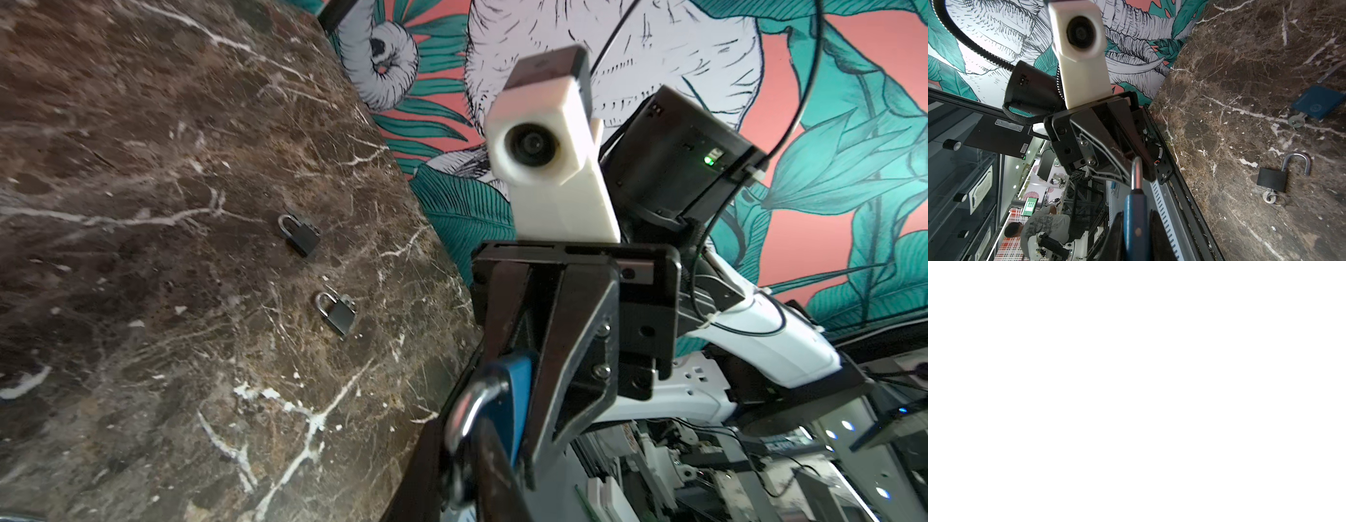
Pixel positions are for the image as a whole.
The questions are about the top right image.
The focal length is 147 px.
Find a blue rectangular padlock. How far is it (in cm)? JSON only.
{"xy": [1135, 226], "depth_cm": 6.5}
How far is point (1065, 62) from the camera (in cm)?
11.9
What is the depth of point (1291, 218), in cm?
20.1
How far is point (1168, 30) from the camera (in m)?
0.589
